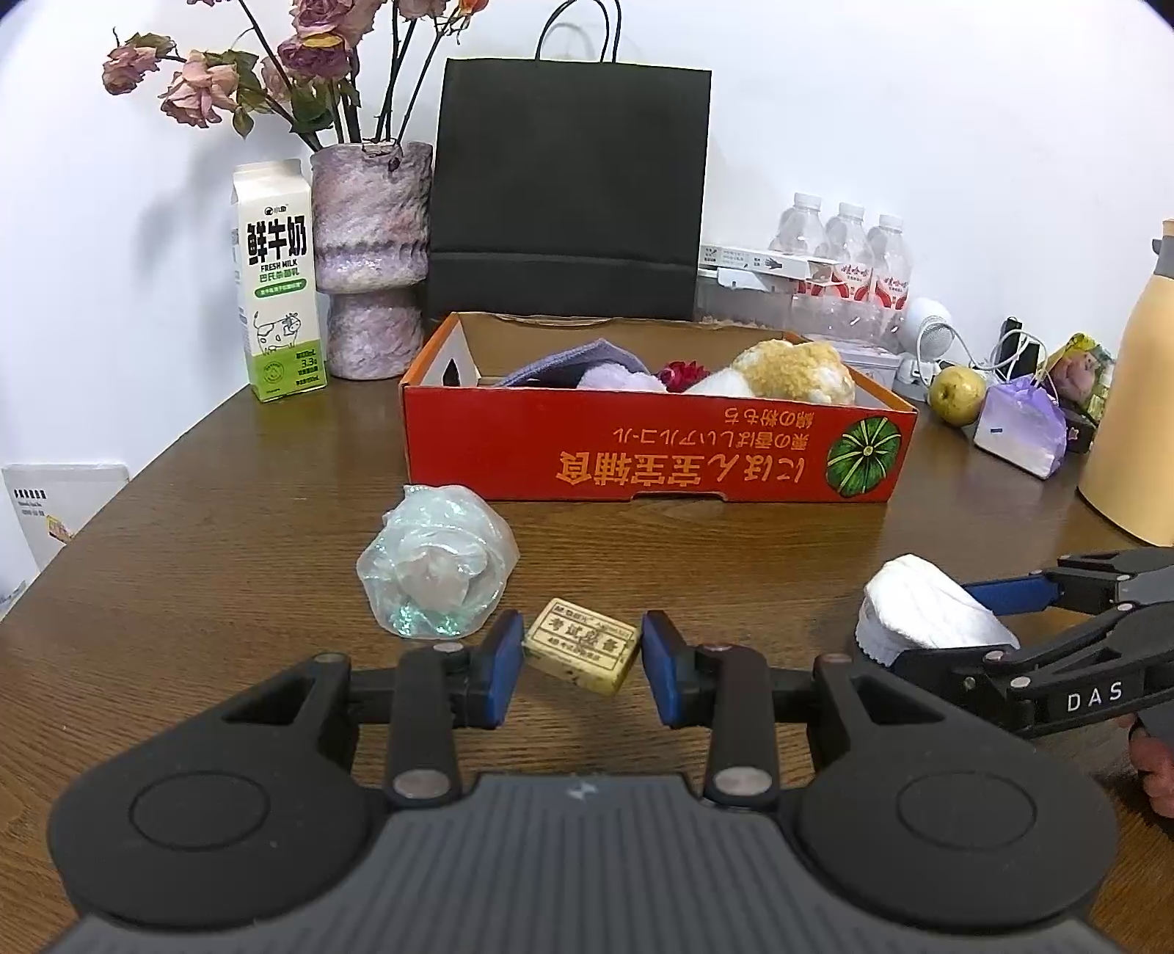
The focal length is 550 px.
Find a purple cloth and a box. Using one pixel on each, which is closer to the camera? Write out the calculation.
Purple cloth: pixel (560, 369), depth ≈ 35.0 cm
Box: pixel (503, 442), depth ≈ 30.1 cm
Compare the depths: 30.1 < 35.0
Closer: box
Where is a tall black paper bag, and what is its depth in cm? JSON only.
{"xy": [569, 183], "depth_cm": 44.9}
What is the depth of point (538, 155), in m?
0.435
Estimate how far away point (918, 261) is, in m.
0.594
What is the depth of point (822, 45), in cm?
45.7
